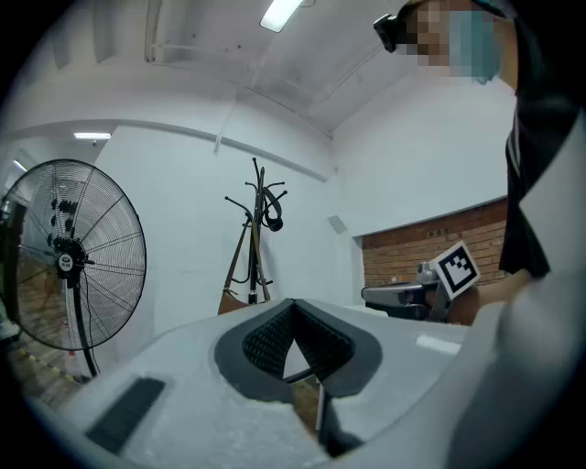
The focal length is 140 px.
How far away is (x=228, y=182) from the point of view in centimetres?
101.5

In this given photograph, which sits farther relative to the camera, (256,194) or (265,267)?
(265,267)

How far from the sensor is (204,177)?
3.004 feet

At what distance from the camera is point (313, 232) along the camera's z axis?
138.9 cm

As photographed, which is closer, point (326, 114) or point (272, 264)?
point (272, 264)

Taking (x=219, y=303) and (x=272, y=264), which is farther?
(x=272, y=264)

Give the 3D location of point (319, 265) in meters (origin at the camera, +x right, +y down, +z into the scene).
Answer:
(0.254, 0.321, 1.339)

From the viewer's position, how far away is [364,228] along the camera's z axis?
135.3 cm

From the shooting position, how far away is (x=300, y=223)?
4.341 feet

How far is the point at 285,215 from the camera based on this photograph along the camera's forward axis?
1.243 m

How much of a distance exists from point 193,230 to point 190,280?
33.6 cm

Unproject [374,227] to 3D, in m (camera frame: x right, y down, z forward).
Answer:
(0.809, -0.054, 1.275)

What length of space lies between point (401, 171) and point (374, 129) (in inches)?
29.46

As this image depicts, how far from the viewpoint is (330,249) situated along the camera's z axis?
147.5cm

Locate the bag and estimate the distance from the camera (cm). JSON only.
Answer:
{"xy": [233, 300], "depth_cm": 61.7}

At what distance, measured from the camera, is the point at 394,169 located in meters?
1.140

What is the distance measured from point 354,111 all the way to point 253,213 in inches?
86.26

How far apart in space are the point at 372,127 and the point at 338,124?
683mm
